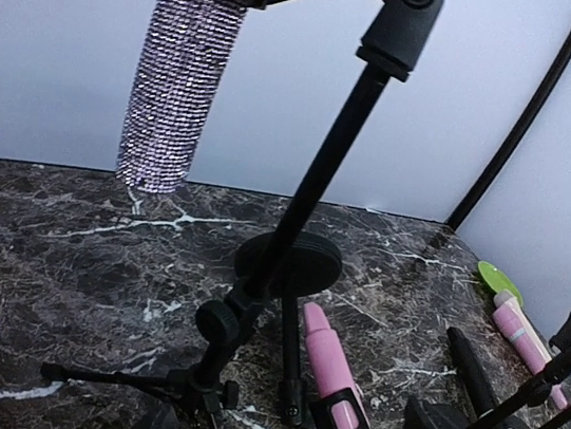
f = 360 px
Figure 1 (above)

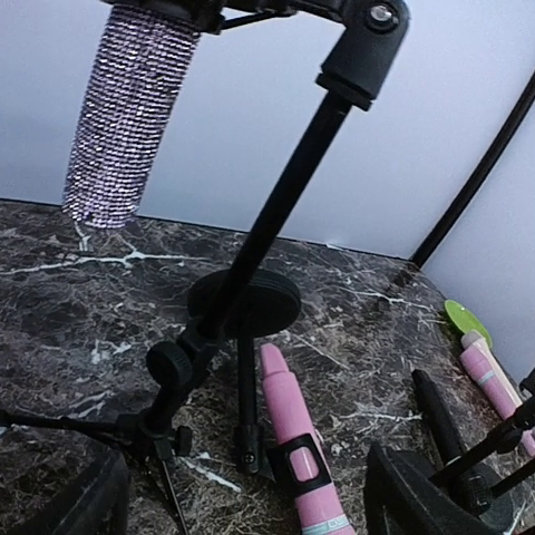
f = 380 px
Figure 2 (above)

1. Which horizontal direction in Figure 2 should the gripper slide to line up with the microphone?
left
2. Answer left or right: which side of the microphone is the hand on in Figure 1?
right
